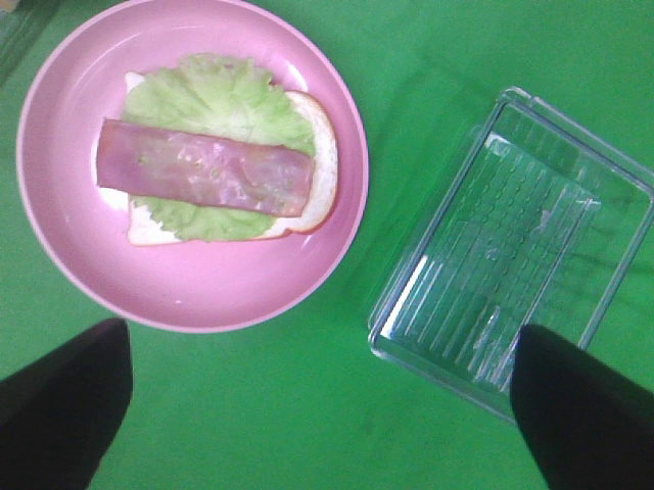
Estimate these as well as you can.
Advance the TCP 90 millimetres along its approach direction: would it remain short of the bread slice at (144, 232)? (yes/no)
Answer: Yes.
Is the bread slice at (144, 232) on the left or right of the gripper as seen in the photo?
Answer: Left.
How far in front of the end effector tip, along its axis, is the round pink plate at (194, 286)?
Answer: Around 198 millimetres.
left or right of the gripper, the round pink plate at (194, 286)?
Answer: Left.
